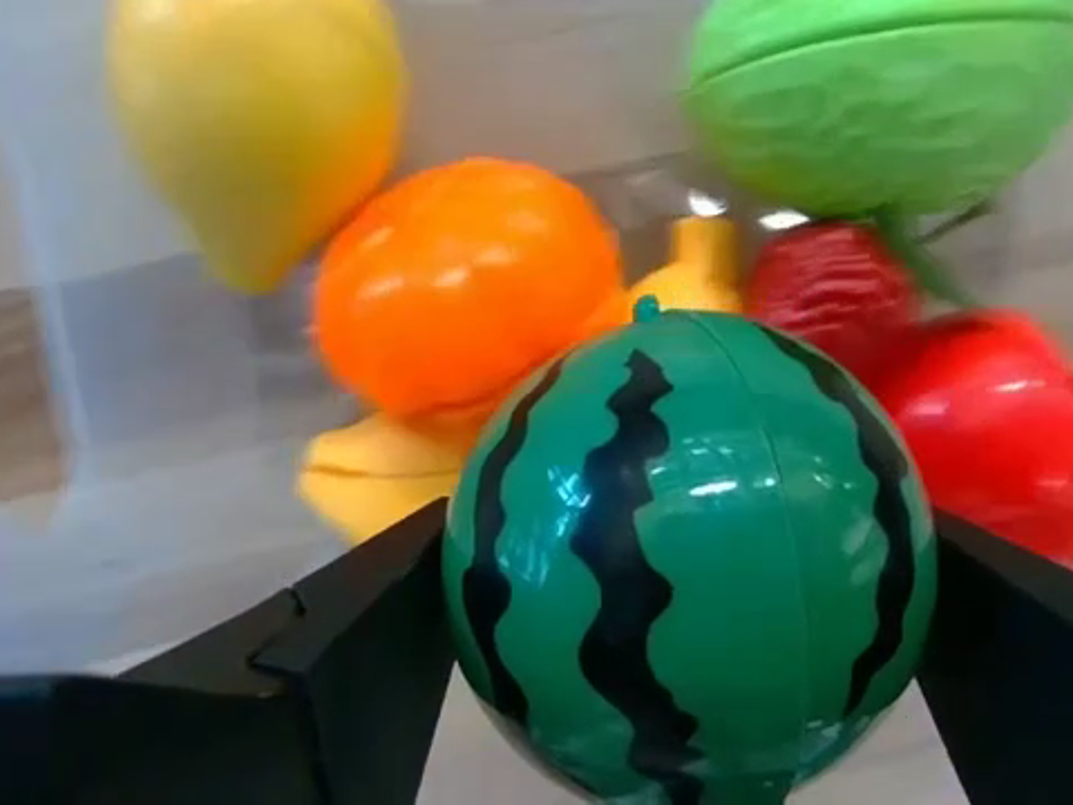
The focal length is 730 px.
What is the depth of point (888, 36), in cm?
10.3
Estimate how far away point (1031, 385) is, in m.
0.128
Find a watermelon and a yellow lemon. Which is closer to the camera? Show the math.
Watermelon: pixel (685, 548), depth ≈ 7.0 cm
Yellow lemon: pixel (258, 124), depth ≈ 10.9 cm
Depths: 7.0 < 10.9
Closer: watermelon
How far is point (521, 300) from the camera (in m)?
0.121
